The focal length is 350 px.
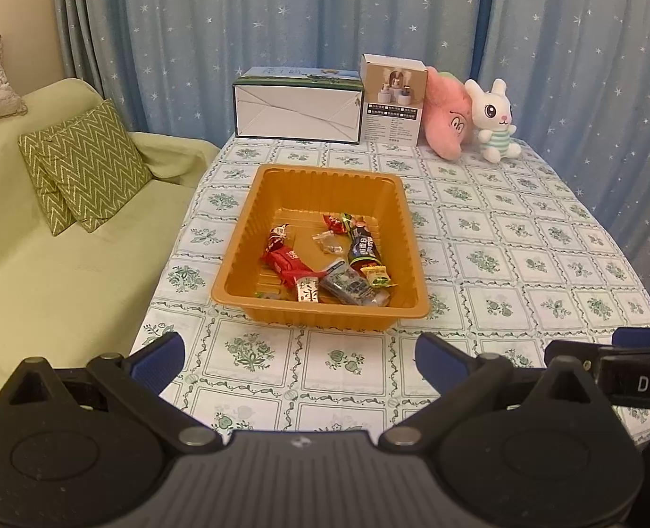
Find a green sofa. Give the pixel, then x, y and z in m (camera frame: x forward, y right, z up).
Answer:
(27, 282), at (0.784, -0.894, -0.066)

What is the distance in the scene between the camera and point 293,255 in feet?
1.421

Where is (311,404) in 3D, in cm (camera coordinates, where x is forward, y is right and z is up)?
(32.4, -1.2, -13.6)

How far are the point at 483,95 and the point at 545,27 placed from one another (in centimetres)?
36.5

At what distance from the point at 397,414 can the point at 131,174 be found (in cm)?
119.7

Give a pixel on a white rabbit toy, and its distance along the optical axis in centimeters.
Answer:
(493,122), 67.1 centimeters

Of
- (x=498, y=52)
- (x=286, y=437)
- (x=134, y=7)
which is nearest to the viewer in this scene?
(x=286, y=437)

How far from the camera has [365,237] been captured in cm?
47.1

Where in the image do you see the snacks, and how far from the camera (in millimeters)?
(334,265), 433 millimeters

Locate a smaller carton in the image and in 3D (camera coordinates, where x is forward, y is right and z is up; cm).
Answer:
(392, 100), at (68.4, 14.8, 34.5)

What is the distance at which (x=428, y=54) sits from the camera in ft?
2.679

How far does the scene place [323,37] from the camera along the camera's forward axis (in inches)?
36.01

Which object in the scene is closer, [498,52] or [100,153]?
[498,52]

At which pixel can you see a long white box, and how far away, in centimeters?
(298, 109), 68.7 centimeters

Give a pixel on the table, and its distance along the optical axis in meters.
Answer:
[521,253], 0.506 meters

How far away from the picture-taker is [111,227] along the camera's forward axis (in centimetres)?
99.4

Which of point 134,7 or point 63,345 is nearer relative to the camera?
point 63,345

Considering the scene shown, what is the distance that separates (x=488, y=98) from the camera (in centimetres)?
65.9

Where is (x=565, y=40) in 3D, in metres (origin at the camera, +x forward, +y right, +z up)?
(0.676, 0.709, 0.622)

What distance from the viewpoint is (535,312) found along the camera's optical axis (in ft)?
1.368

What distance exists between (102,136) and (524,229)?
1.268 metres

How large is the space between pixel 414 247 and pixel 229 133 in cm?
103.7

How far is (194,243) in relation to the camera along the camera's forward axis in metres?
0.471
